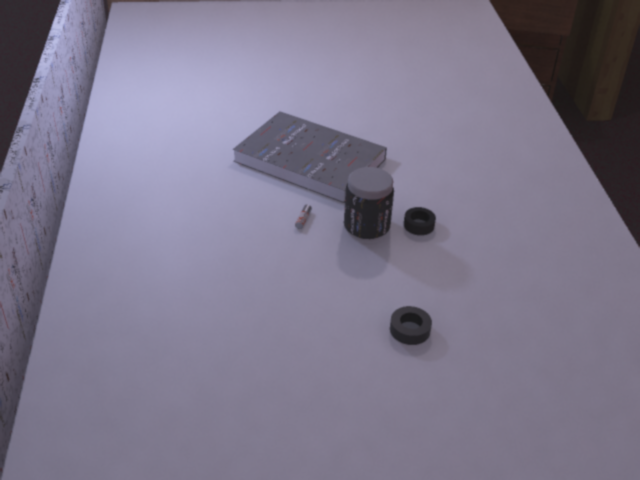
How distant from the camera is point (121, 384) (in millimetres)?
1073

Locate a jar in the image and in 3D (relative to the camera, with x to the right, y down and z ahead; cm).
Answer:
(368, 203), at (7.5, -5.6, 126.3)

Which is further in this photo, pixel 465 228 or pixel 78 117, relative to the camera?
pixel 78 117

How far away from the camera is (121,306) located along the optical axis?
1.183 meters

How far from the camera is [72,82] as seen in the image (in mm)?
1583

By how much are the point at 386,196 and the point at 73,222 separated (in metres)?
0.506

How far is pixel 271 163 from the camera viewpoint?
1.426 meters

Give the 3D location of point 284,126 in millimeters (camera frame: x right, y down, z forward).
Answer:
(-66, -210, 1519)

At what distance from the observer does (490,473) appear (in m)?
0.984

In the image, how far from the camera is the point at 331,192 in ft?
4.565

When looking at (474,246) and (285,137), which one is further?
(285,137)

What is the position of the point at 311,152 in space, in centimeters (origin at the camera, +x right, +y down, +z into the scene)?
(-1.5, -15.5, 145.5)

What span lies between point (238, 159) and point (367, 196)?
0.311 metres

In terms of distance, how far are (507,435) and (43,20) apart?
2838mm

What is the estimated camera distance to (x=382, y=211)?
1279mm

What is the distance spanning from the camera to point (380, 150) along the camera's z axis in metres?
1.467

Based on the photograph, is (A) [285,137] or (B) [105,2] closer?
(A) [285,137]

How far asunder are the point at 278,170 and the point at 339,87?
0.344 metres
